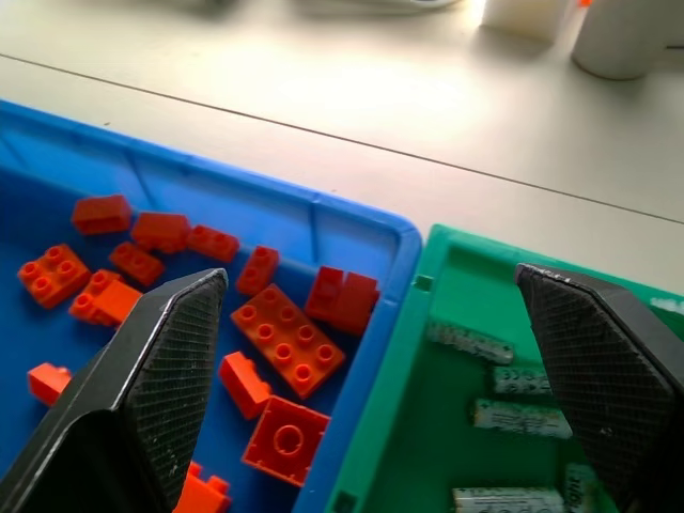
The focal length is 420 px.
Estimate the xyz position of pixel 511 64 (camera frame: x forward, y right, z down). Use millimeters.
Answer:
(383, 160, -175)

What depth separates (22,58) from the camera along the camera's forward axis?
1.311ft

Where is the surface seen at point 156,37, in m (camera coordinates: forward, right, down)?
(0.415, -0.179, -0.217)

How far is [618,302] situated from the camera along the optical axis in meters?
0.070

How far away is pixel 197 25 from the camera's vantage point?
1.402ft

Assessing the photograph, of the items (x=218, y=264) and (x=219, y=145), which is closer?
(x=218, y=264)

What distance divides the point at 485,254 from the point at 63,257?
0.241 metres

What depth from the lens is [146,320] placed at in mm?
69

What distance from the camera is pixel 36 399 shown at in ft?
0.695

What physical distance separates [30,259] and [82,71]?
0.219 m

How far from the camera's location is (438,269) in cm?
18.1

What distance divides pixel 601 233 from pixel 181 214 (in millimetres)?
272

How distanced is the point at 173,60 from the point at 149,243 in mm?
228

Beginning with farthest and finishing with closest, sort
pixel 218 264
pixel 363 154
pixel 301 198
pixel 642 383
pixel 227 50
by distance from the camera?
pixel 227 50, pixel 363 154, pixel 218 264, pixel 301 198, pixel 642 383

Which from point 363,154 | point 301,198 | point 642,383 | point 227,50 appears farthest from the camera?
point 227,50

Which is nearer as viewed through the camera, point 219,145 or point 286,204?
point 286,204

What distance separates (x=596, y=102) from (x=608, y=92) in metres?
0.019

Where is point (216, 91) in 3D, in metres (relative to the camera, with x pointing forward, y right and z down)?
(0.368, -0.105, -0.144)

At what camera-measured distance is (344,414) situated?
0.491ft

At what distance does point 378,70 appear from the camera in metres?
0.383

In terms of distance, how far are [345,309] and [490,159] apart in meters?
0.176

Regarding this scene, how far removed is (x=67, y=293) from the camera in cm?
24.6

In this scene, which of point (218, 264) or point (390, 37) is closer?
point (218, 264)
